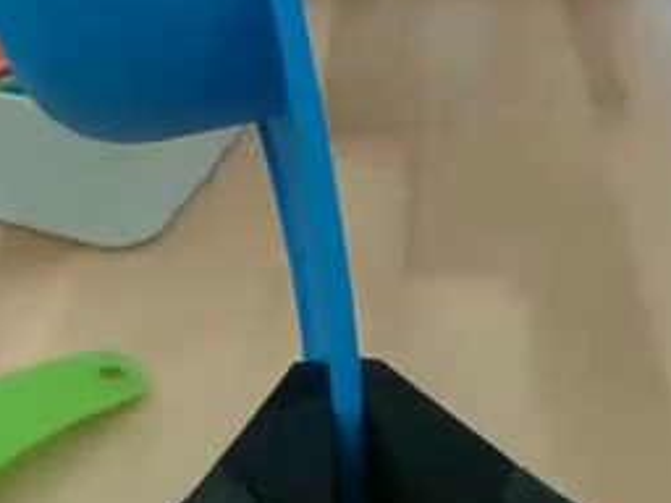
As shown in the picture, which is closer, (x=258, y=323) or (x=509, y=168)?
(x=258, y=323)

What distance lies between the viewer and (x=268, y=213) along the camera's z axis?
392mm

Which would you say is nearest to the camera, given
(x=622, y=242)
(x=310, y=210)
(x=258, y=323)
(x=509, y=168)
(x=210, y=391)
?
(x=310, y=210)

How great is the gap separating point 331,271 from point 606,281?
0.28m

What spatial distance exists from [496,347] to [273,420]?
25.3cm

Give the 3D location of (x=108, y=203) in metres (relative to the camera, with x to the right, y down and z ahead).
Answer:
(-0.097, -0.020, 0.352)

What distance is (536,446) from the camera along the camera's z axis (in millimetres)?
297

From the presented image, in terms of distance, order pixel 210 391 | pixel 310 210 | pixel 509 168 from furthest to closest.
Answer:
pixel 509 168
pixel 210 391
pixel 310 210

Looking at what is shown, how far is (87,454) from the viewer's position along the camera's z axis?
0.29 m

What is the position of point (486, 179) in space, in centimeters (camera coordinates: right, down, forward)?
(6.9, -3.4, 40.4)

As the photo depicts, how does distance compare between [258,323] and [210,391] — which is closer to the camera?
[210,391]

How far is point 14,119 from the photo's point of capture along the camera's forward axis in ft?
1.07

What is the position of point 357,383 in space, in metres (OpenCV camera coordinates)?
(0.002, 0.014, 0.094)

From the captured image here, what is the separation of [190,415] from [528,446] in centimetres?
11.9

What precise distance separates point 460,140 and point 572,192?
0.06 meters

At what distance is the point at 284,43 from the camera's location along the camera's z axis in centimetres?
8.8

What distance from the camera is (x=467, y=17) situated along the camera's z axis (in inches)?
20.40

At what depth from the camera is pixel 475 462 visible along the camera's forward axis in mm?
78

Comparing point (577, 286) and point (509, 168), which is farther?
point (509, 168)

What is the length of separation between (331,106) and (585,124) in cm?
12.9

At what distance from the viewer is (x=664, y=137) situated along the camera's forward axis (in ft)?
1.39

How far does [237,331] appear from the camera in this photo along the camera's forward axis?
338 millimetres

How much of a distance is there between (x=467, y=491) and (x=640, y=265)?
0.31m
